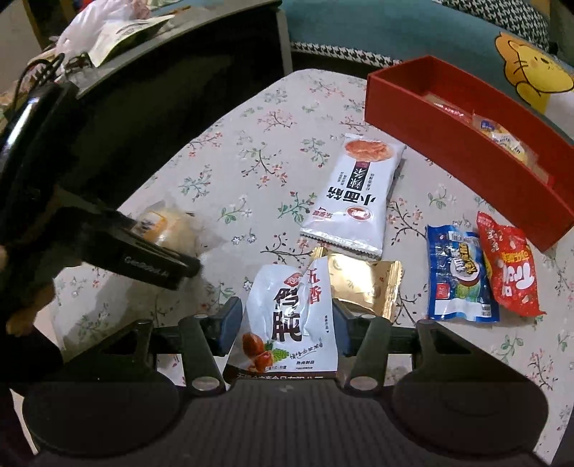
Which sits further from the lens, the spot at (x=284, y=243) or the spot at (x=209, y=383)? the spot at (x=284, y=243)
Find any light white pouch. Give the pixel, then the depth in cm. (x=292, y=316), 13.1 centimetres
